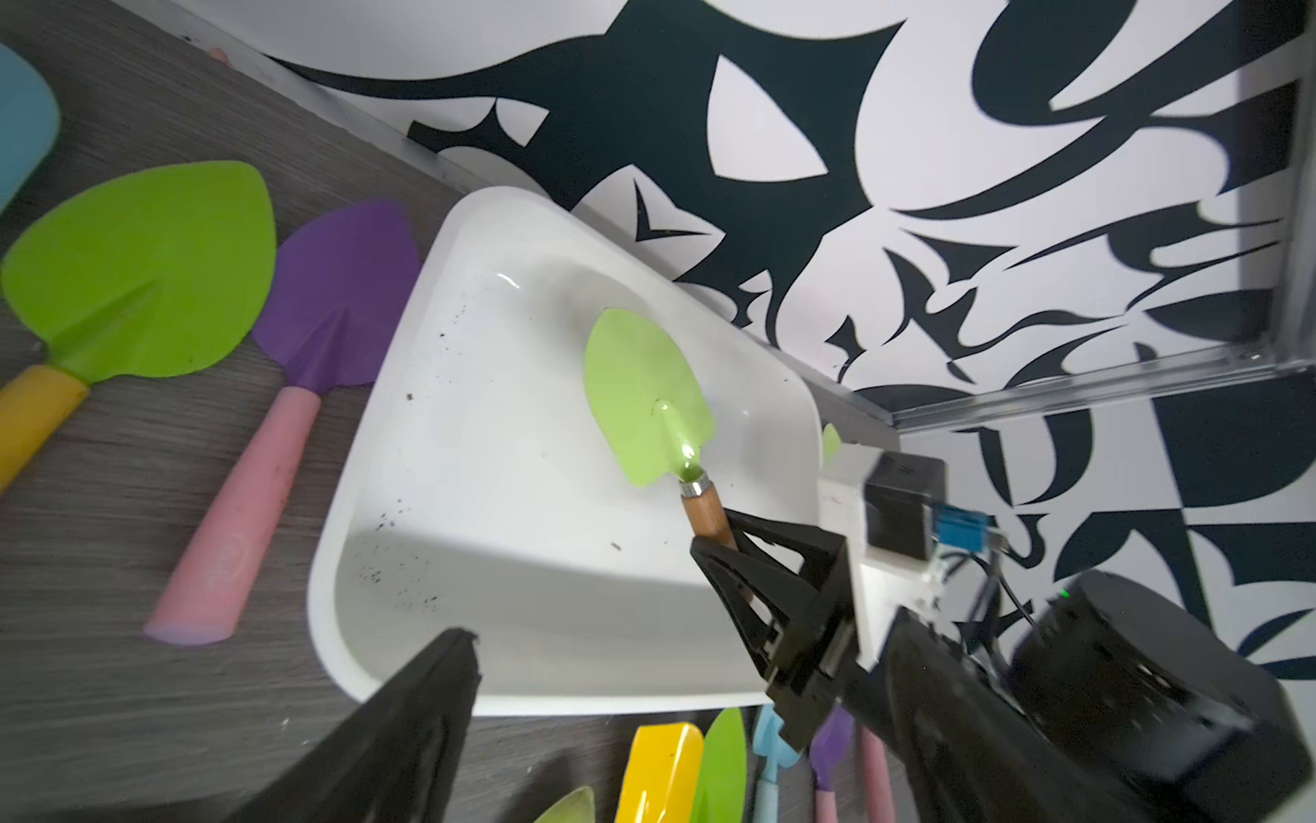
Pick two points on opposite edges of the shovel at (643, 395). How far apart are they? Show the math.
True size: about 14.0 cm
Edges: (601, 315), (722, 544)
Apparent size = sqrt((722 - 601)^2 + (544 - 315)^2) = 259 px
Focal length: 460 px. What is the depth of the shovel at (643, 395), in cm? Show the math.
Depth = focal length * true size / apparent size = 460 * 14.0 / 259 = 24.9 cm
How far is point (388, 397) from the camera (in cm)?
19.7
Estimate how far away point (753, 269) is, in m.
0.462
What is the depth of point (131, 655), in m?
0.181
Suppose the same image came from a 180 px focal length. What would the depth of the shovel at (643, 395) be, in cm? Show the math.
Depth = focal length * true size / apparent size = 180 * 14.0 / 259 = 9.7 cm
